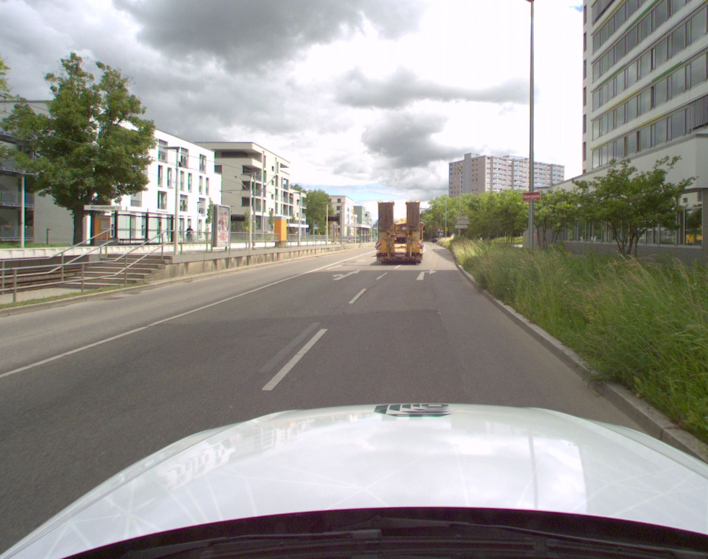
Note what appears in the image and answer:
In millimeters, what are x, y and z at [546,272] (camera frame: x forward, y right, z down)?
(9553, 4219, -143)

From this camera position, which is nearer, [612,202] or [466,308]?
[466,308]

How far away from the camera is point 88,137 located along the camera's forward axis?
3230 cm

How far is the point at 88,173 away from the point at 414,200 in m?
22.3

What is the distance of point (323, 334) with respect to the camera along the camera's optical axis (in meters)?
7.40

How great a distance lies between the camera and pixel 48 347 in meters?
7.26

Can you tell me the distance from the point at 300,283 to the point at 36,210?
40.7 metres

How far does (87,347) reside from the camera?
7.13 m

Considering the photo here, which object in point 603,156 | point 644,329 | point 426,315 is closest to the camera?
point 644,329

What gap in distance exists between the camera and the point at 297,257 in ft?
108

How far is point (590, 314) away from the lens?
5001 mm

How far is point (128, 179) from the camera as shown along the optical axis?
32.9 metres

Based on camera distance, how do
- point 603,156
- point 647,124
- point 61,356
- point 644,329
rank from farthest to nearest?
point 603,156 > point 647,124 > point 61,356 > point 644,329

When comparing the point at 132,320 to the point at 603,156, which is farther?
the point at 603,156

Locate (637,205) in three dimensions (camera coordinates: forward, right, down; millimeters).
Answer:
(12346, 8337, -2112)

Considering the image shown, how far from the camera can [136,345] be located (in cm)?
714

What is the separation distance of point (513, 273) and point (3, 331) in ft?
31.8

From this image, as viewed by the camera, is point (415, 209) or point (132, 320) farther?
point (415, 209)

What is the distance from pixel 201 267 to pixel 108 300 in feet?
23.5

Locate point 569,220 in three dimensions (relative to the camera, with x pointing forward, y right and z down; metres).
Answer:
(21.69, 10.90, -2.89)

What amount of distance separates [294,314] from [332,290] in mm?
4003

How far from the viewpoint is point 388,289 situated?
13408 millimetres

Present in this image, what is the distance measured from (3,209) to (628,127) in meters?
59.3
